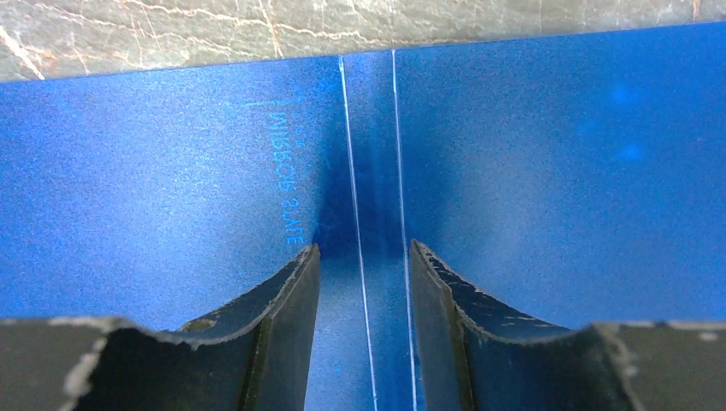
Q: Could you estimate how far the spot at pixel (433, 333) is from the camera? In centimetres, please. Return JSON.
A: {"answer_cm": 9.2}
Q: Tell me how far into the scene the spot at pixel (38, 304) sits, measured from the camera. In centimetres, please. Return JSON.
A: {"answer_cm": 14.8}
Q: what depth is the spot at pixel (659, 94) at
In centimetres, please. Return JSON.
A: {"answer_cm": 13.6}
